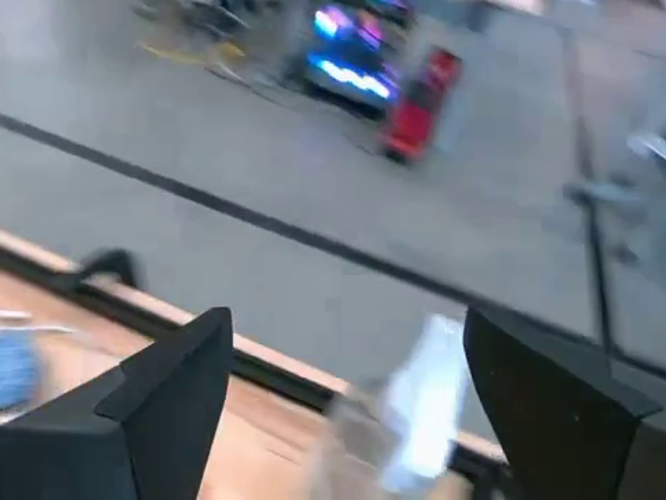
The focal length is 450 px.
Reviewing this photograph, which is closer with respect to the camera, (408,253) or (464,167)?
(408,253)

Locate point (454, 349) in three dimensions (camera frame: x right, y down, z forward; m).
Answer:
(0.060, 0.049, 0.225)

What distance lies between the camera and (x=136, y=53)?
94.38 inches

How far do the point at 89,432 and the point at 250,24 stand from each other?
322.9 centimetres

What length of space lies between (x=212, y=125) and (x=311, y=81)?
2.158 ft

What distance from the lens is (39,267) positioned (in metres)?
0.46

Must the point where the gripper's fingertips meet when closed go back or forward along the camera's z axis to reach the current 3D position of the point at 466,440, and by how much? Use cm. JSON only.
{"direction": "forward", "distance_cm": 32.7}

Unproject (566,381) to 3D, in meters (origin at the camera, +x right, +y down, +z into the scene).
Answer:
(0.037, 0.021, 0.072)

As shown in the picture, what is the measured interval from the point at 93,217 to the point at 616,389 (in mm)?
1723

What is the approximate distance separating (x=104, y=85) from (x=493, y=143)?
6.822 ft

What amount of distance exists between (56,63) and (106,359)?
2.35 meters

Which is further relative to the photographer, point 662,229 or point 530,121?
point 530,121

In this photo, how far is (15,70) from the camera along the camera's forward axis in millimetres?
2061

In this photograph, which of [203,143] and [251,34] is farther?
[251,34]

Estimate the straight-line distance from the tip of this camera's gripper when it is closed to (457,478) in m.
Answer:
0.39

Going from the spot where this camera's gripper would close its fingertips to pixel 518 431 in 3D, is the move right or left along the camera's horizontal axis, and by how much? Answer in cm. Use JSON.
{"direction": "right", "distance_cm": 2.9}

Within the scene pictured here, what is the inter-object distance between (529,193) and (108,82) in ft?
7.14

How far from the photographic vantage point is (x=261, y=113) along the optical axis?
2.26 m

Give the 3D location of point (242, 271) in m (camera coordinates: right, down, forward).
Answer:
(-0.315, 0.074, 1.531)

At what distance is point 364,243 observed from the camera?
1.79 meters

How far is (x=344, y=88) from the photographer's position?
2412mm

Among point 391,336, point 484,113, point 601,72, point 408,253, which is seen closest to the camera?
point 391,336

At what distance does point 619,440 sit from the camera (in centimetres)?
6.2

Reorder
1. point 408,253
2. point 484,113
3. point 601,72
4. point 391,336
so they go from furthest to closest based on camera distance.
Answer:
point 601,72
point 484,113
point 408,253
point 391,336

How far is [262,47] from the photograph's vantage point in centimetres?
272.1

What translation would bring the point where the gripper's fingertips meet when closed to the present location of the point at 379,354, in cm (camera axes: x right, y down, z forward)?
(14.0, 31.6, 132.7)

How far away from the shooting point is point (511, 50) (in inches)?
143.69
